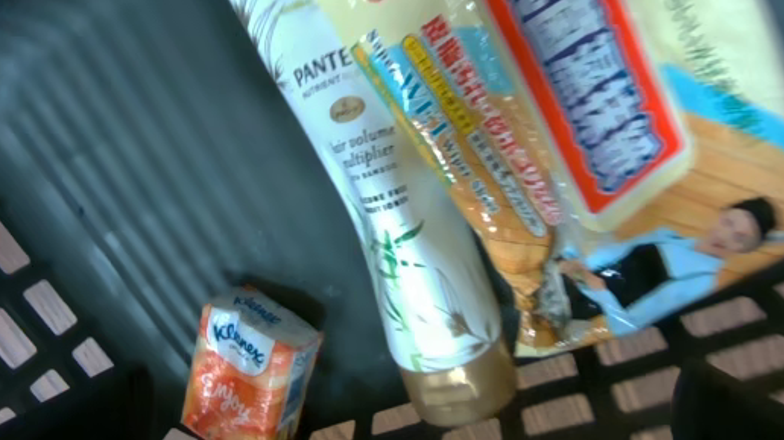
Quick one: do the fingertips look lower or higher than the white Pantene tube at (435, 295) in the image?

lower

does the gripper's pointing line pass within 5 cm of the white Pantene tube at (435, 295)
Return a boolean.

true

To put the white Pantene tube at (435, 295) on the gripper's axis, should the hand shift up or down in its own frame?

down

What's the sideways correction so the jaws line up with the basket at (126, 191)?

left by 12.8 cm

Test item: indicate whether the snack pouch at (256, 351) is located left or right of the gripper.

left

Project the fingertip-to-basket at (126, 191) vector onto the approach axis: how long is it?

approx. 13.8 cm

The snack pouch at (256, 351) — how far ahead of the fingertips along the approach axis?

approx. 9.4 cm

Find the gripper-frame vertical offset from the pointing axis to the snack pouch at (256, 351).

down by 7.5 cm

